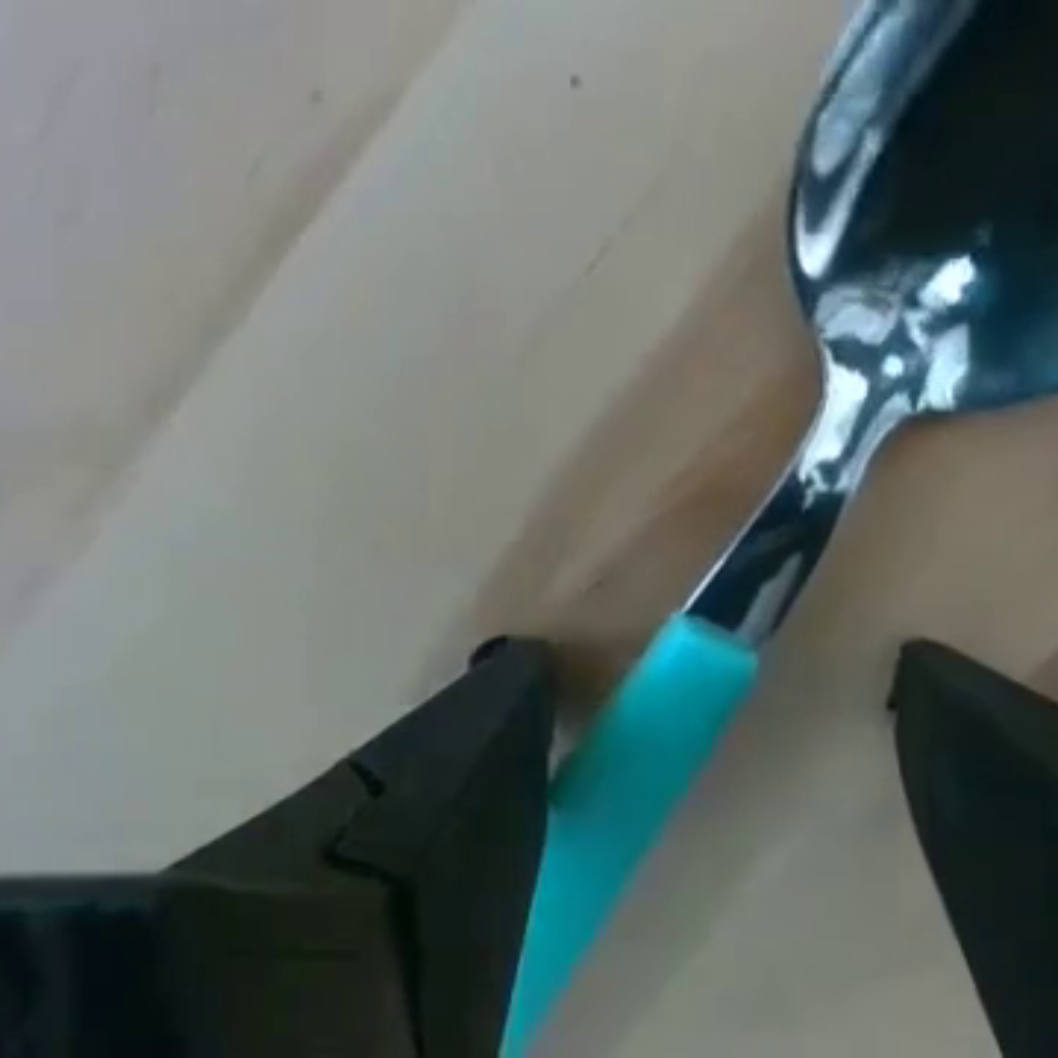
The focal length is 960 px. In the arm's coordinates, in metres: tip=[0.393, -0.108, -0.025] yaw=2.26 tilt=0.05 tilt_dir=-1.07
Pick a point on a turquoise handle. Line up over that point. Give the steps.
Turquoise handle: pixel (627, 774)
Where the gripper would land: (751, 690)
Error right in the image ≈ -0.013 m
Error up in the image ≈ 0.000 m
Image right, in the arm's axes = (cos(yaw), sin(yaw)) = (cos(2.26), sin(2.26)) = (-0.636, 0.772)
Image up, in the arm's axes = (-sin(yaw), cos(yaw)) = (-0.772, -0.636)
Move = error right × image right + error up × image up = -0.013 × (-0.636, 0.772) + 0.000 × (-0.772, -0.636) = (0.008, -0.010) m
Goal = tip + move = (0.393, -0.108) + (0.008, -0.010) = (0.401, -0.118) m
Length of the move = √(0.008² + (-0.010)²) = 0.013 m
Already lined up (within 0.02 m)? 0.013 < 0.02, so yes
